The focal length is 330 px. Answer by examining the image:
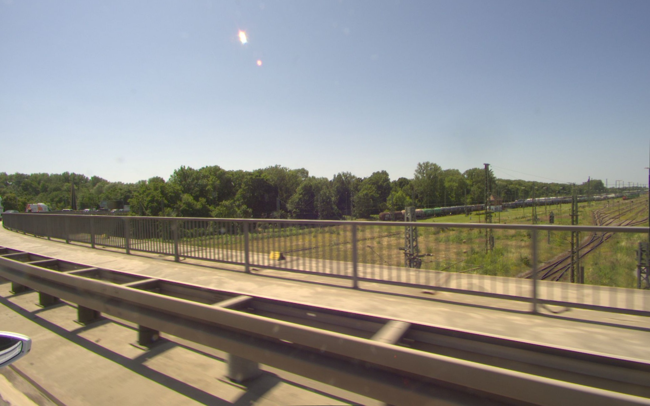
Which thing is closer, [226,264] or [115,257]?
[226,264]

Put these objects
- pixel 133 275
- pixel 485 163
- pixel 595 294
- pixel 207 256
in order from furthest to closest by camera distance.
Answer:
pixel 485 163, pixel 595 294, pixel 207 256, pixel 133 275

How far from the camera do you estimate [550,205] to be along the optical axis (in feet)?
152

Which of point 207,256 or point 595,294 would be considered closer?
point 207,256

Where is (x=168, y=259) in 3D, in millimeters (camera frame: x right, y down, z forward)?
(-3733, 1150, 7900)

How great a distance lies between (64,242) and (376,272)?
115ft

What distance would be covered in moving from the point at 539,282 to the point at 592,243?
38322 millimetres

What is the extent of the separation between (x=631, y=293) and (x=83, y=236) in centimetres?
4300

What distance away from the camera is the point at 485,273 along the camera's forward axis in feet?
129

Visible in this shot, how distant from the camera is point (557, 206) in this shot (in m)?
45.5

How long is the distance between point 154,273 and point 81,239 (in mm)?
6779

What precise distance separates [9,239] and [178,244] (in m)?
10.8

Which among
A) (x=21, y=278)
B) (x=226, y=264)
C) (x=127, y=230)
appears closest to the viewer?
(x=21, y=278)

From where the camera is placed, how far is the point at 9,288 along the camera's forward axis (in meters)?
5.68

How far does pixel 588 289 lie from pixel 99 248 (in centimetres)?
3888

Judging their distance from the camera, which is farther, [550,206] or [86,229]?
[550,206]

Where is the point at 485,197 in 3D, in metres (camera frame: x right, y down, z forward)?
(25.04, -1.74, 52.01)

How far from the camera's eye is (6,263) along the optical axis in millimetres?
5147

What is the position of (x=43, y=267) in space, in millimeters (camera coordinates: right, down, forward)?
(-4061, 803, 4796)

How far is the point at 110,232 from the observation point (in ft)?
31.8

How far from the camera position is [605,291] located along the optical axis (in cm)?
3266

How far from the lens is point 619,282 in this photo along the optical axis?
111 ft

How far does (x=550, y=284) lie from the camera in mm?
35959
